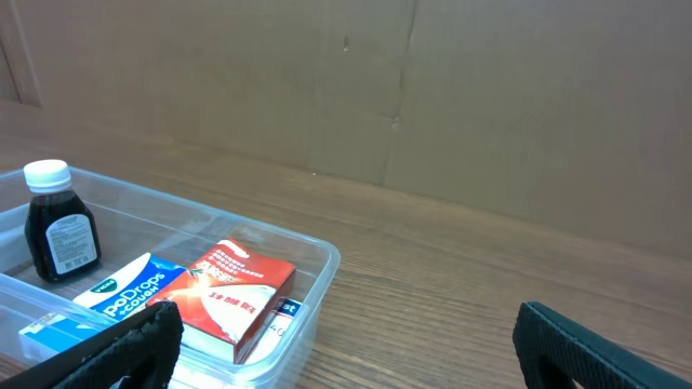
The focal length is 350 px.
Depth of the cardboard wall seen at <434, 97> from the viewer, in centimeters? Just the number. 56.4
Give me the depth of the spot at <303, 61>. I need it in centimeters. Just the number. 60.0
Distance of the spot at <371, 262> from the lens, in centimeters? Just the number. 43.7
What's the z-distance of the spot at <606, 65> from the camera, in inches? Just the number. 18.9
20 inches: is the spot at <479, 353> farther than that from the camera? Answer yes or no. No
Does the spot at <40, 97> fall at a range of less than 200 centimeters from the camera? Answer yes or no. Yes
